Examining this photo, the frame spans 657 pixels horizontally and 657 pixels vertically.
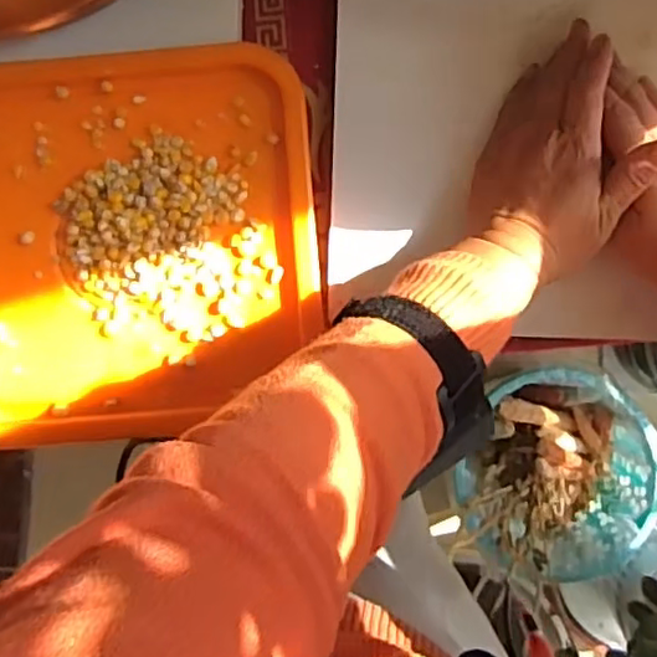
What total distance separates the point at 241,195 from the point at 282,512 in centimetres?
24.0

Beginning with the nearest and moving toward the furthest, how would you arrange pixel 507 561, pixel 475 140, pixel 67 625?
pixel 67 625
pixel 475 140
pixel 507 561

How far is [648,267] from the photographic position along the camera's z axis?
401 mm

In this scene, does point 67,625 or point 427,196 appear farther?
point 427,196

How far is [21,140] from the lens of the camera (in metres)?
0.46

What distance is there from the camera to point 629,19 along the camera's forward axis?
428 mm

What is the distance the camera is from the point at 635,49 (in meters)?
0.43

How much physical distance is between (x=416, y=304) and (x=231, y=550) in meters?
0.15

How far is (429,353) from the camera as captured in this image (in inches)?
13.32

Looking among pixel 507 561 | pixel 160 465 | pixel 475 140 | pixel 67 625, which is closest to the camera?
pixel 67 625

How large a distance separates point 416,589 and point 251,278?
26.6 centimetres

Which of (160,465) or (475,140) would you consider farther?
(475,140)

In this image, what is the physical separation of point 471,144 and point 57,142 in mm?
268

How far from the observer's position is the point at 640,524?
1041mm

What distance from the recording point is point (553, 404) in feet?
3.60

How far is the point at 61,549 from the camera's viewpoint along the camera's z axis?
9.53 inches

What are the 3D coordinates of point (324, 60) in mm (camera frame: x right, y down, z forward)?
(-2, -184, 458)

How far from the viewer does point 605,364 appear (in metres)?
1.23

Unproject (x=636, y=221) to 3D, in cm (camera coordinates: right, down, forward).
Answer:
(17.7, -6.3, 39.4)

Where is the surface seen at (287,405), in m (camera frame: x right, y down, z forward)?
(-0.015, 0.027, 0.291)

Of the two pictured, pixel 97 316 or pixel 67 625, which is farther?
pixel 97 316

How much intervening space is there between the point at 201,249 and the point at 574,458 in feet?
2.63

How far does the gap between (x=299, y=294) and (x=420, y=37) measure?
0.18 m
